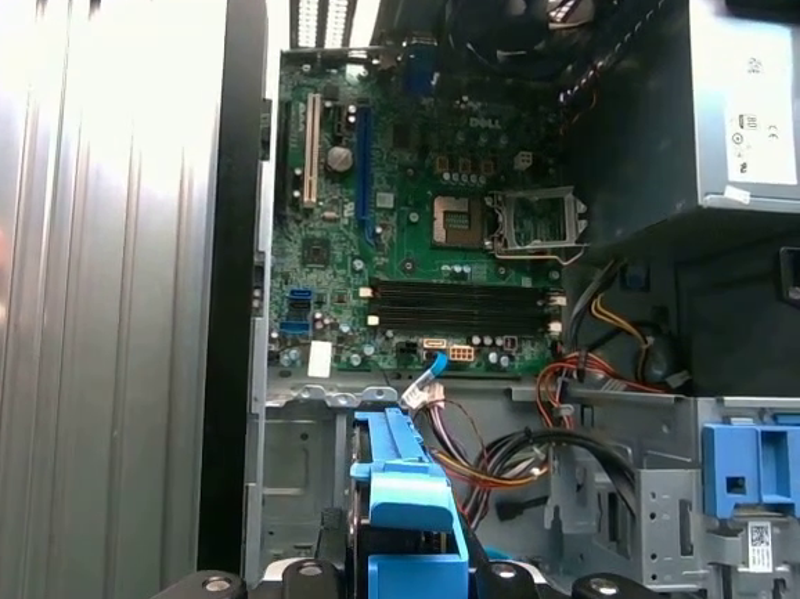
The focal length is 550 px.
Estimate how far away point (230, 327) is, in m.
0.246
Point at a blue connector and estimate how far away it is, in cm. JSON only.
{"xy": [749, 461], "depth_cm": 27.5}
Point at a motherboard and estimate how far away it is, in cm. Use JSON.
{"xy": [426, 212], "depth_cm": 42.7}
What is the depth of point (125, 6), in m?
0.433
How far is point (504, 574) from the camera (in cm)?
11.1
